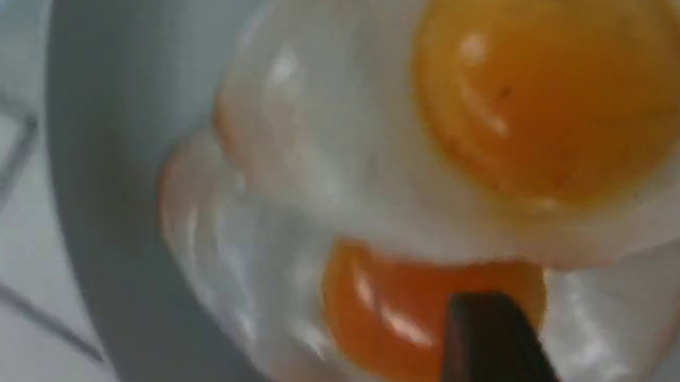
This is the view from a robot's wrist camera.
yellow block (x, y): No yellow block visible.
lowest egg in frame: Yes.
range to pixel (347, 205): 16 cm.
